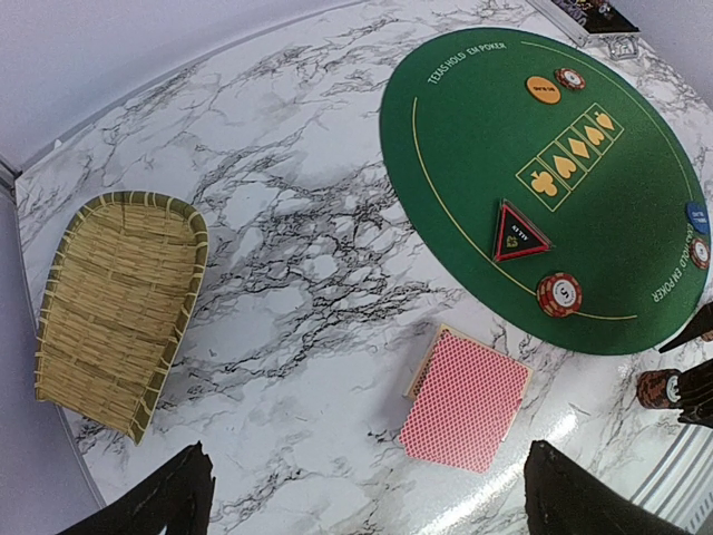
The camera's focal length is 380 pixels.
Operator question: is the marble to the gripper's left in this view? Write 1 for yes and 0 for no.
1
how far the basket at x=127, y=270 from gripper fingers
Around 31.3 cm to the basket.
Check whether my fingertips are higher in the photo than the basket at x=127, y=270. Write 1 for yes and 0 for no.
0.
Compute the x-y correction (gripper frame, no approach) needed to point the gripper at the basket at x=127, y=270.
Move the gripper 22.3 cm to the left and 3.6 cm down.
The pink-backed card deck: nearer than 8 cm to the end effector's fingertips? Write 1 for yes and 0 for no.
0
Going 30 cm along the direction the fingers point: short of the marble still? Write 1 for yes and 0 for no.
0
